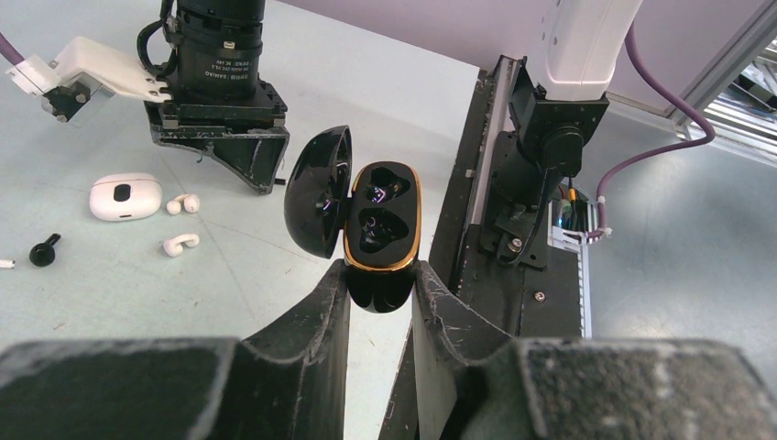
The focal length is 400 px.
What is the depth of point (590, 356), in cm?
3.4
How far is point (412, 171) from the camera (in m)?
0.137
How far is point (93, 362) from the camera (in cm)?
3.3
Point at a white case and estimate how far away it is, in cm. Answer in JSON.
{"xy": [120, 203], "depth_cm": 32.7}
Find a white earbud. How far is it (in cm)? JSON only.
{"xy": [190, 238], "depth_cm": 32.8}
